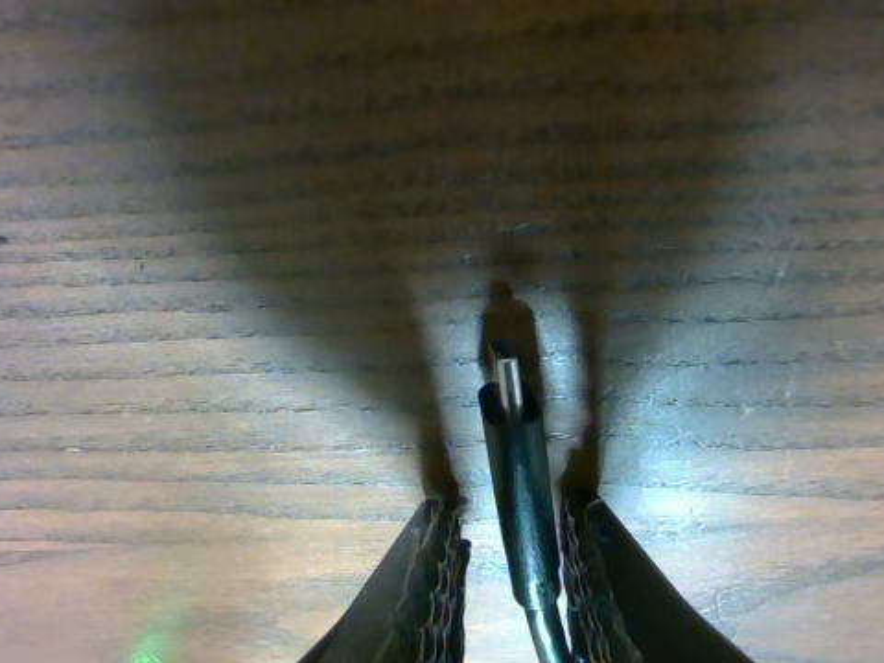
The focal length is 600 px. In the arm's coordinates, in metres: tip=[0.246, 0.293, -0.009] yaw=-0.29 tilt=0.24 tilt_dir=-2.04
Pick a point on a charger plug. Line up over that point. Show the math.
Charger plug: pixel (516, 442)
Spot straight below the gripper: (494, 548)
Error right in the image ≈ 0.002 m
Error up in the image ≈ 0.025 m
Image right, in the arm's axes = (cos(yaw), sin(yaw)) = (cos(-0.29), sin(-0.29)) = (0.958, -0.286)
Image up, in the arm's axes = (-sin(yaw), cos(yaw)) = (0.286, 0.958)
Move = error right * image right + error up * image up = 0.002 * (0.958, -0.286) + 0.025 * (0.286, 0.958) = (0.009, 0.023) m
New position = tip + move = (0.246, 0.293) + (0.009, 0.023) = (0.255, 0.316) m
Distance to move = sqrt(0.009^2 + 0.023^2) = 0.025 m
Already lined up (within 0.02 m)? 0.025 >= 0.02, so no
